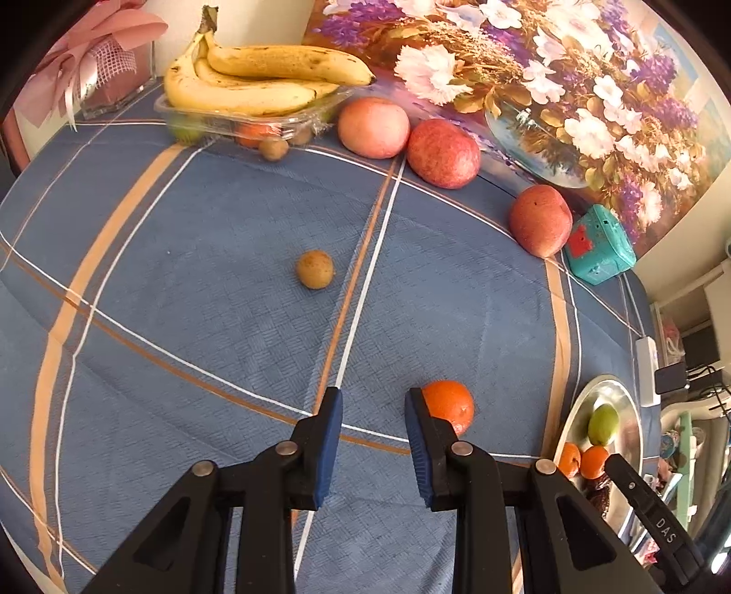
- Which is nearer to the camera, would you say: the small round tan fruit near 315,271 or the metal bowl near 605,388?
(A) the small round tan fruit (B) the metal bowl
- (A) the small round tan fruit
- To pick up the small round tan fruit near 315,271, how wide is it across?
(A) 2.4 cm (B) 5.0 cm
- (A) 2.4 cm
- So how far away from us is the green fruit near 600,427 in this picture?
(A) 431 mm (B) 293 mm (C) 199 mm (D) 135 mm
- (C) 199 mm
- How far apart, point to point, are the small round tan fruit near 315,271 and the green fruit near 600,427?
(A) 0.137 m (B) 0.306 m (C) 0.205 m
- (B) 0.306 m
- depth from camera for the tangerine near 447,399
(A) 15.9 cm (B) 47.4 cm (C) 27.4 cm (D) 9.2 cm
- (A) 15.9 cm
